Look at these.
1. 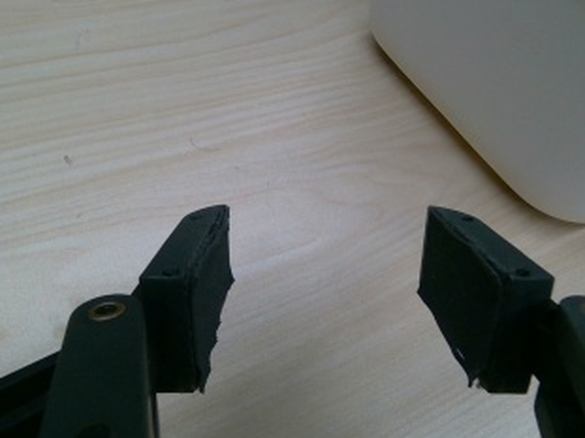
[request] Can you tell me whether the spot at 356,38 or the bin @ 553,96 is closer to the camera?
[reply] The bin @ 553,96.
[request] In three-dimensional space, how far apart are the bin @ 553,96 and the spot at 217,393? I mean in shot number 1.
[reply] 6.0 inches.
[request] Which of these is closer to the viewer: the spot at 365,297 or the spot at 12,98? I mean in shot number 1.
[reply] The spot at 365,297.
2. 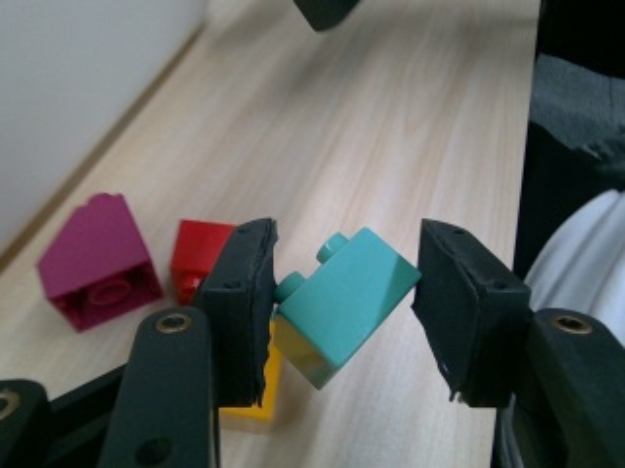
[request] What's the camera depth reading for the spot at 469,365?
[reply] 2.9 inches.
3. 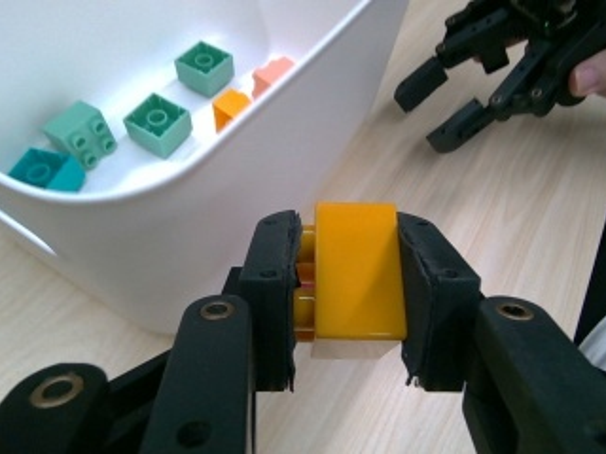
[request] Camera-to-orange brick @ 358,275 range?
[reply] 3.6 inches.
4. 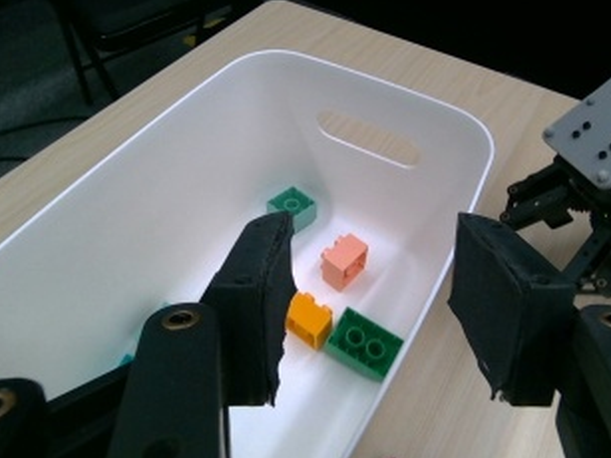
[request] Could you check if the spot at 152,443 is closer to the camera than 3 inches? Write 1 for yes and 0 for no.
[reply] 1
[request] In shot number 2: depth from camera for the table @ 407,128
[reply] 9.2 inches.
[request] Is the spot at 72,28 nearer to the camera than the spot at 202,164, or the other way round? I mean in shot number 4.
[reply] The spot at 202,164.
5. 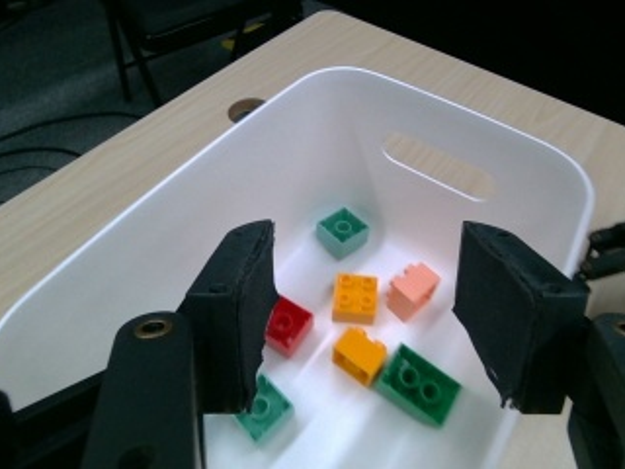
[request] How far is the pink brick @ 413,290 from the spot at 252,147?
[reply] 5.9 inches.
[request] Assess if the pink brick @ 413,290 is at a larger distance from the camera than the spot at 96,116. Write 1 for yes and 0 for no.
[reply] 0
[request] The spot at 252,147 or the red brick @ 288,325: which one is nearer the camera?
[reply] The spot at 252,147.
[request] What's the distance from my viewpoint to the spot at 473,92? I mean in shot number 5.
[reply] 19.8 inches.
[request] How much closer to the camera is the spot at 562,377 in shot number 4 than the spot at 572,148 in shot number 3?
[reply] 10.7 inches.
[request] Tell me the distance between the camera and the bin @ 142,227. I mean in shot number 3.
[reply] 4.6 inches.
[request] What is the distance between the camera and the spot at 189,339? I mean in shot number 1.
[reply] 2.9 inches.
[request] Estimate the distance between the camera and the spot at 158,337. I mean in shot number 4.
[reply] 2.7 inches.
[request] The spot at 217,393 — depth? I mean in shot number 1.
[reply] 5.1 inches.
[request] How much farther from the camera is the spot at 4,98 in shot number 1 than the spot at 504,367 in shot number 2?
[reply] 4.3 inches.
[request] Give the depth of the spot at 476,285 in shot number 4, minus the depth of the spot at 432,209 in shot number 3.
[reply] -8.2 inches.
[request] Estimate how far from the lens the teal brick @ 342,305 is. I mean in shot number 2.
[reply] 3.3 inches.
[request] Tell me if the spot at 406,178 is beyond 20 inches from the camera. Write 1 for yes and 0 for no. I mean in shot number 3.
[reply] 0
